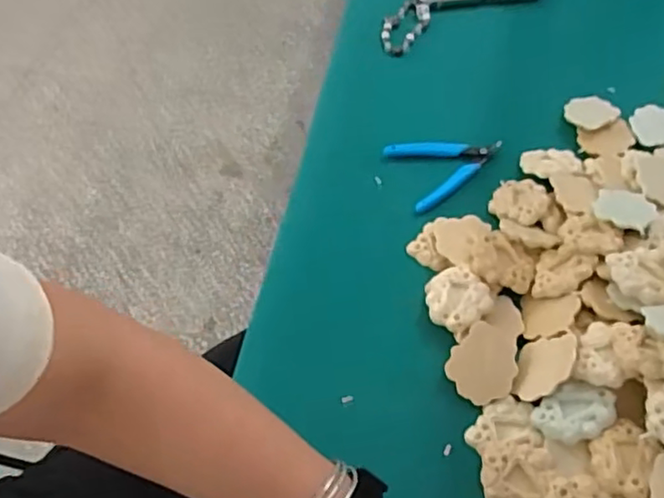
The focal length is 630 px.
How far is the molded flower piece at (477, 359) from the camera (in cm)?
54.4
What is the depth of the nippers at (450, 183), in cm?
67.3
